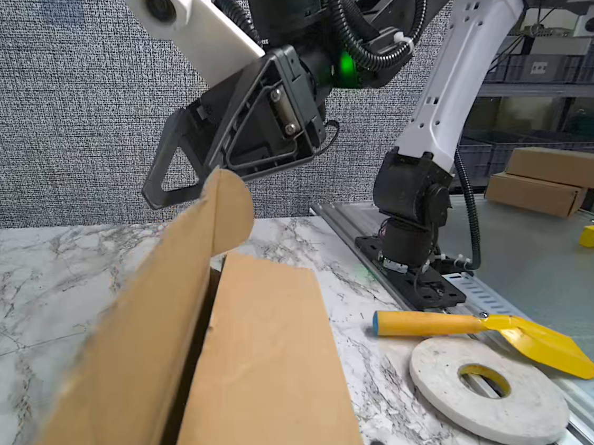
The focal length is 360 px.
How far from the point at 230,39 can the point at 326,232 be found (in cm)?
46.3

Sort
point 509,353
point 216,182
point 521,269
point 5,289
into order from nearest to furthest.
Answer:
point 216,182 → point 509,353 → point 5,289 → point 521,269

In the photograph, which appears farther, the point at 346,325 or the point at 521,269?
the point at 521,269

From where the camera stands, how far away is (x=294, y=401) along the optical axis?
0.295 ft

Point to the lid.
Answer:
(135, 362)

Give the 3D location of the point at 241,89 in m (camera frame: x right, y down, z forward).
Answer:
(-0.034, -0.072, 0.214)

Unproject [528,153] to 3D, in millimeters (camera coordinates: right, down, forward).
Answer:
(487, -132, 855)

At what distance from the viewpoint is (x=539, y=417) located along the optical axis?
29.9 centimetres

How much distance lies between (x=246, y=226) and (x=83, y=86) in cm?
64.0

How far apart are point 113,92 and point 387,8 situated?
0.522 metres

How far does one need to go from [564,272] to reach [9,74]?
955mm

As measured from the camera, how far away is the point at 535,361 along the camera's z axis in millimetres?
375

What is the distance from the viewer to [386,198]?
0.489 meters

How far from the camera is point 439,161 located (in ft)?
1.515

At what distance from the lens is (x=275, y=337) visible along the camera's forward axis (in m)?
0.112

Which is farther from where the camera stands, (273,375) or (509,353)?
(509,353)

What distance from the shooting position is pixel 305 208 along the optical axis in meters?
0.821

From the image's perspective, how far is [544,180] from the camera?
2.720 feet
